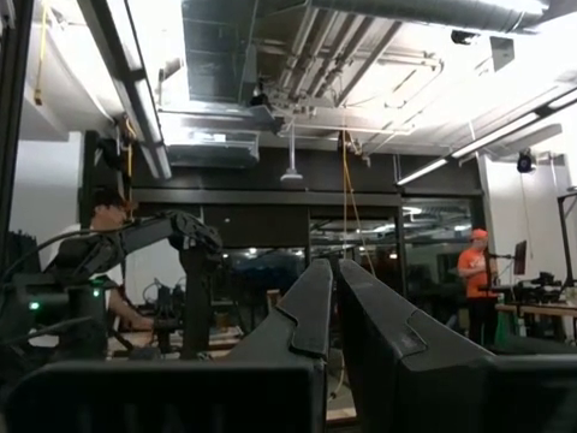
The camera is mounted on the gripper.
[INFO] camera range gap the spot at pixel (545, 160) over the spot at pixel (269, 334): 5.08 m.
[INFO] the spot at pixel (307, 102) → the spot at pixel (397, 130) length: 1.28 m.
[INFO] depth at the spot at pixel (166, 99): 4.11 m.
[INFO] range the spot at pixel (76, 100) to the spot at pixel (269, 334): 4.50 m.
